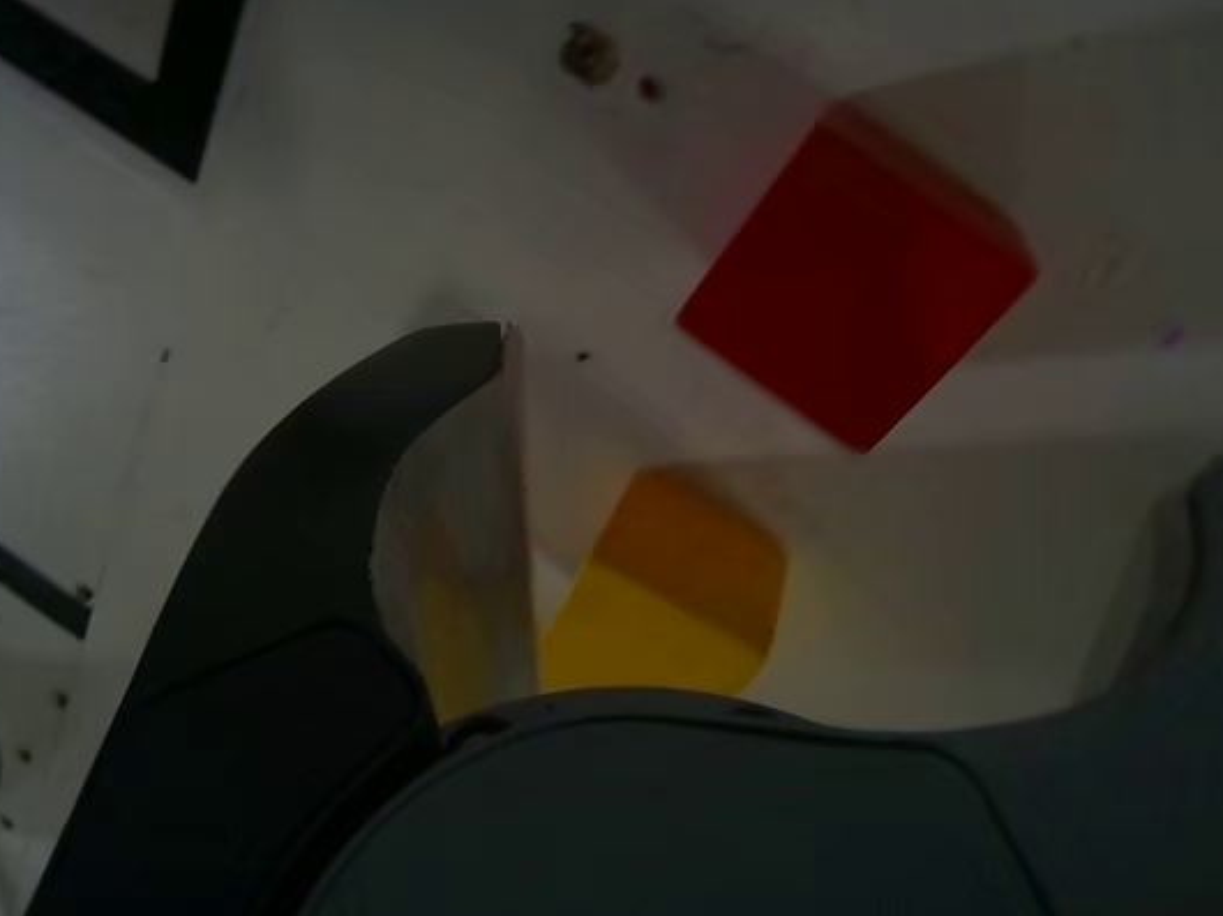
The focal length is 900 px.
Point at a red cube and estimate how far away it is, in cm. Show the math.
Location: (857, 280)
Edge pixels: (756, 208), (962, 357)
Size in pixels = sqrt((962 - 756)**2 + (357 - 208)**2) = 254 px
Real size ~ 3.9 cm
Depth = focal length * real size / size in pixels = 900 * 3.9 / 254 = 13.8 cm
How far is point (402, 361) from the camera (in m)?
0.104
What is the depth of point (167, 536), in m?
0.284
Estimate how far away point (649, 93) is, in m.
0.177
